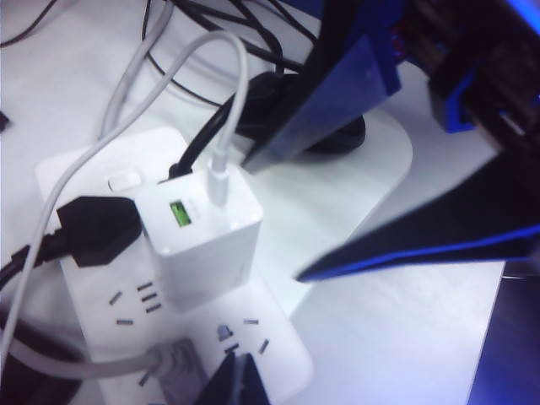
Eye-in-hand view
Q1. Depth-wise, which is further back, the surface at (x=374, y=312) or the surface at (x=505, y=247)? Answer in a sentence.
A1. The surface at (x=374, y=312) is further.

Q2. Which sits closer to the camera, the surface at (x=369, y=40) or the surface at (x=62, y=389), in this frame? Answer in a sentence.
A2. The surface at (x=369, y=40) is nearer the lens.

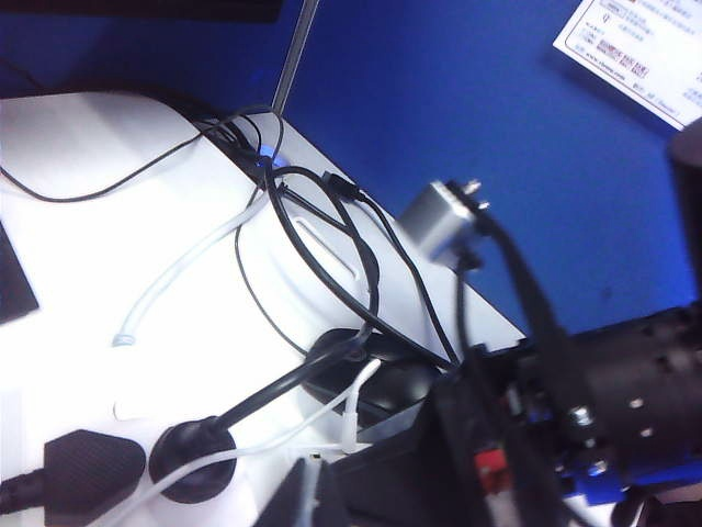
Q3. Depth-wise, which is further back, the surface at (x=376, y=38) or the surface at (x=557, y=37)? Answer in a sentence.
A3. The surface at (x=376, y=38) is further.

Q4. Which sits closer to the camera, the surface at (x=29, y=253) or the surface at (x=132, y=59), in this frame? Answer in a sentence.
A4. The surface at (x=29, y=253) is nearer the lens.

